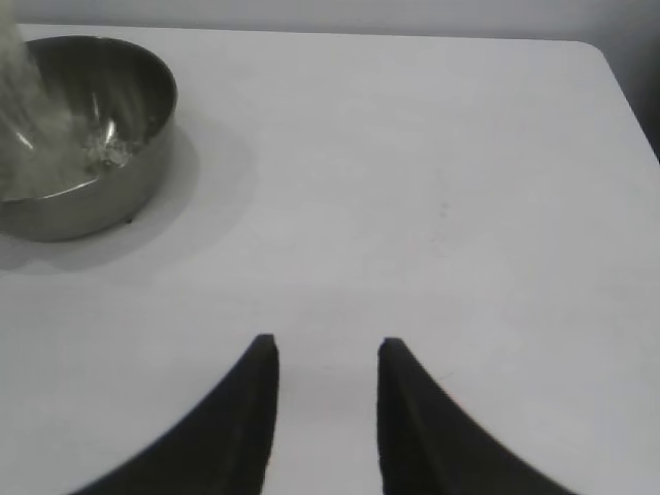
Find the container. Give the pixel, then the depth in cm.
81,134, 49 cm
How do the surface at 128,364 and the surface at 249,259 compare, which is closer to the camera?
surface at 128,364
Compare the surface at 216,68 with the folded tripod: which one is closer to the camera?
No folded tripod in this image
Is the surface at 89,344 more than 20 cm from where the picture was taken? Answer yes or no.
Yes
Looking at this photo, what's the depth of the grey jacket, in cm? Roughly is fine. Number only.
Grey jacket not visible
